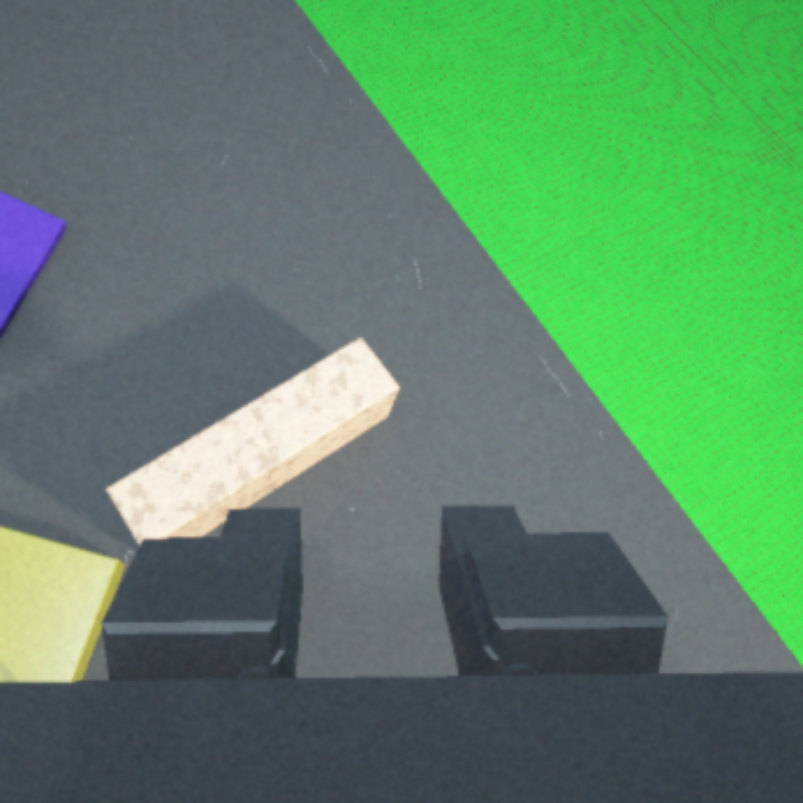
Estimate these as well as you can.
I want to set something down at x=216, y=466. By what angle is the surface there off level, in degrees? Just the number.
0
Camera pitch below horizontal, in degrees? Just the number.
66
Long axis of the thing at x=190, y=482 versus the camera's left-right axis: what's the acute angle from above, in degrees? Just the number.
37
